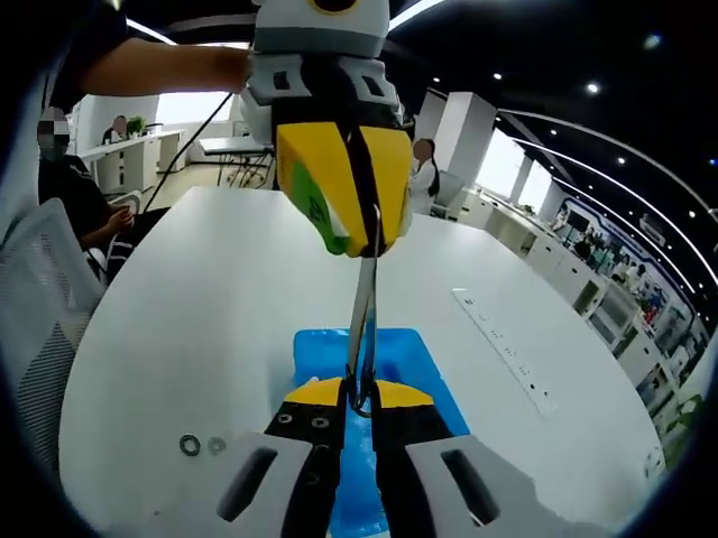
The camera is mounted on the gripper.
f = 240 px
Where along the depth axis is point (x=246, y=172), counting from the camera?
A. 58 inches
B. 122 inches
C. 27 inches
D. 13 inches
B
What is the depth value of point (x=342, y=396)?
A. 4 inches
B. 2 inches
A
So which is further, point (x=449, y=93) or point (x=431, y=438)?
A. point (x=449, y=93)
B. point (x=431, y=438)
A
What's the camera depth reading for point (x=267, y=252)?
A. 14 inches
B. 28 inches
A
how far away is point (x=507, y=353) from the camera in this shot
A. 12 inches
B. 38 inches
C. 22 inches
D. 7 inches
A
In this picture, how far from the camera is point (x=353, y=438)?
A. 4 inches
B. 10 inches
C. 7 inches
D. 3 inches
C
